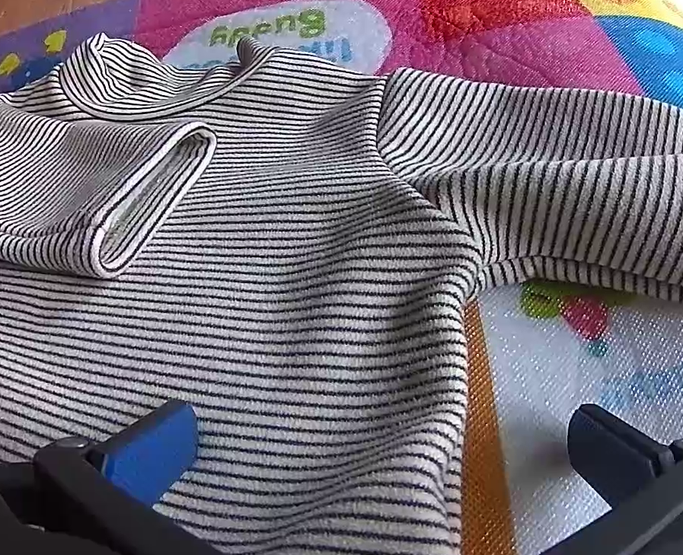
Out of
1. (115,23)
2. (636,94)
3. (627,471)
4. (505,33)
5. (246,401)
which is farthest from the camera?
(115,23)

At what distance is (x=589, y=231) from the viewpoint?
0.16m

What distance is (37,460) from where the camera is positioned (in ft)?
0.27

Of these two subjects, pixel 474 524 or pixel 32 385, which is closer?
pixel 474 524

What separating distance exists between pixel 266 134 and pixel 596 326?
16.4 centimetres

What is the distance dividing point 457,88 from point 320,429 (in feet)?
0.54

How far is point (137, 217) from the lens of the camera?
8.06 inches

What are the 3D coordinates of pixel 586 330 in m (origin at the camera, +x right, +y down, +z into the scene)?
(0.079, 0.017, 0.172)

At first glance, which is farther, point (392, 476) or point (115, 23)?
point (115, 23)

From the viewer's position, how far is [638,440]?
9.6cm

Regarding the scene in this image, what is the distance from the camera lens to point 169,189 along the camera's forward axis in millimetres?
218

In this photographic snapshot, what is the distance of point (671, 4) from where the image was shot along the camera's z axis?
0.29 meters

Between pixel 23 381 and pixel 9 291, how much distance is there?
5.0 cm

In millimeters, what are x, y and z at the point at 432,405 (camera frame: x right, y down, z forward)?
(23, 32, 140)

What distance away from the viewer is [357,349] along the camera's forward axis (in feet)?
0.53

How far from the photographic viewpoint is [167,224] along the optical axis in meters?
0.21

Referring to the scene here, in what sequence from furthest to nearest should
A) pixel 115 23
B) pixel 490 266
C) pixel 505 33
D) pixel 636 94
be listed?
pixel 115 23 > pixel 505 33 > pixel 636 94 > pixel 490 266

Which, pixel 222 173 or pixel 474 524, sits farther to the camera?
pixel 222 173

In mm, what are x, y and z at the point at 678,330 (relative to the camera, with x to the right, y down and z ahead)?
(107, 17, 158)

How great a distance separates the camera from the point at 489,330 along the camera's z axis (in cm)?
17.8

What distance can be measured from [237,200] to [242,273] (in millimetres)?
37

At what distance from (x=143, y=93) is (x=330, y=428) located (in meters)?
0.21

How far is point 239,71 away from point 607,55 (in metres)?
0.19
